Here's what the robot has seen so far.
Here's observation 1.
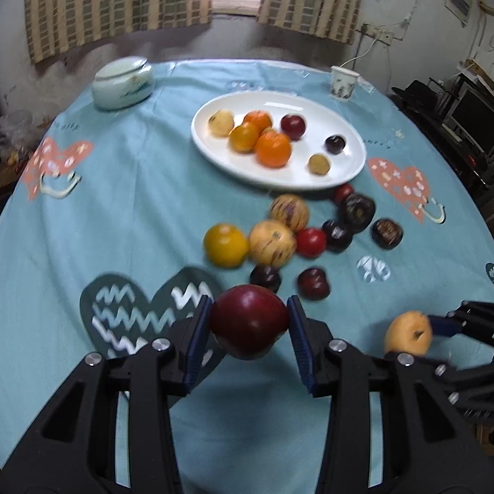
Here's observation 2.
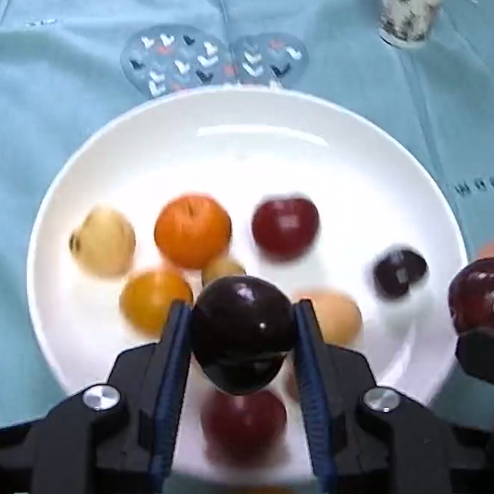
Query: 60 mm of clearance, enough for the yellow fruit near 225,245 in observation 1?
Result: Yep
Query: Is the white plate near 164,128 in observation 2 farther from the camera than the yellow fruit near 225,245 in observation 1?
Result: Yep
